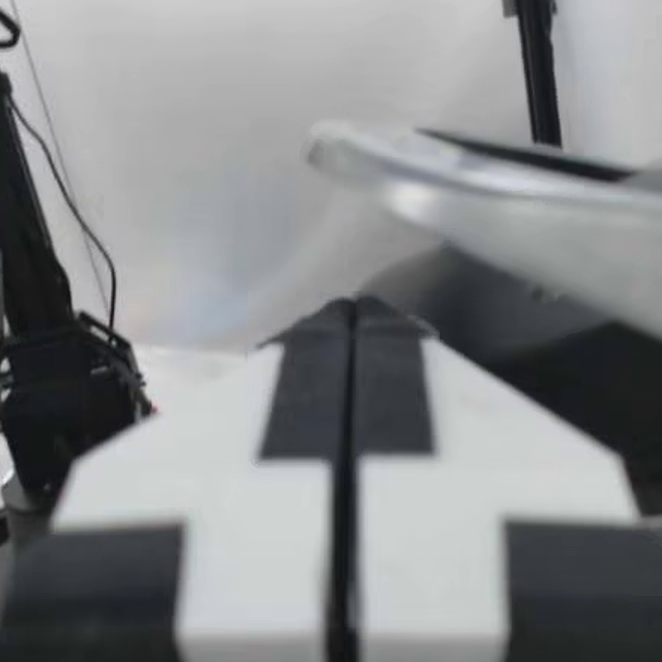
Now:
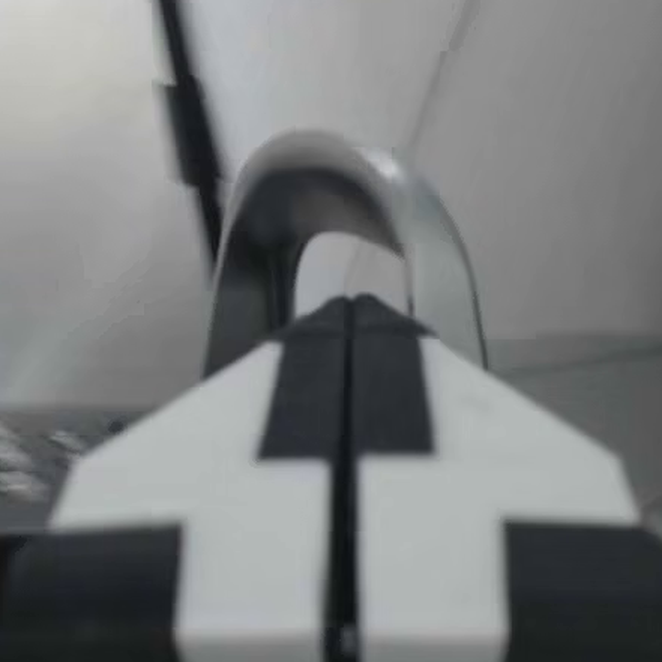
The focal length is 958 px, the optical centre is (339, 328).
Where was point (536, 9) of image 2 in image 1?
out of view
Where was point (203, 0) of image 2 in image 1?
out of view
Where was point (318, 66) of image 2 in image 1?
out of view
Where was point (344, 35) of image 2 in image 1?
out of view
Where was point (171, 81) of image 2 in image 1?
out of view
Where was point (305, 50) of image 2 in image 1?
out of view
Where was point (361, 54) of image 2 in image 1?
out of view
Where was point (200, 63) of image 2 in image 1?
out of view
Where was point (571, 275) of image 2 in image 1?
out of view
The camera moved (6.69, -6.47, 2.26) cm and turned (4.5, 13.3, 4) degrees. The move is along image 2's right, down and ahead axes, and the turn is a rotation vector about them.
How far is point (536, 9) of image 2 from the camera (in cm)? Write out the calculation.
In image 1: out of view, so can't triangulate
Depth: about 36.1 cm
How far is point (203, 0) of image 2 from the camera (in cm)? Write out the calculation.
In image 1: out of view, so can't triangulate
Depth: about 63.0 cm
